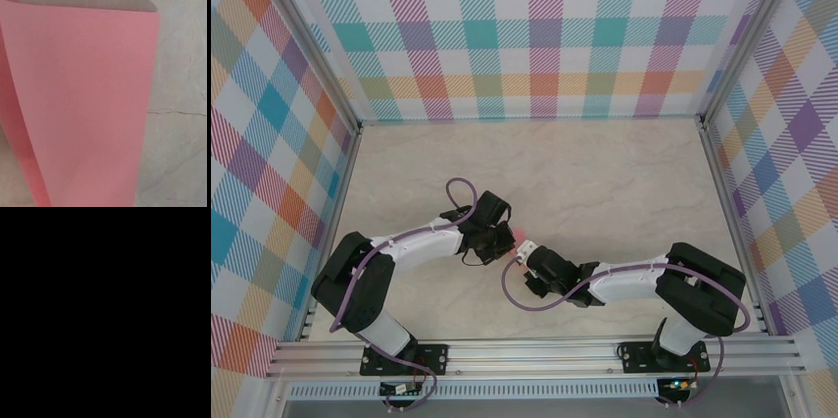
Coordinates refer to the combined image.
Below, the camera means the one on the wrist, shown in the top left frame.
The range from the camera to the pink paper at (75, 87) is 121 millimeters.
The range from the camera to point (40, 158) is 122 millimeters.
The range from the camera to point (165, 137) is 160 millimeters.
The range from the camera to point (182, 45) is 146 millimeters.
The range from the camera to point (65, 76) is 117 millimeters.
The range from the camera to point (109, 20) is 120 millimeters.
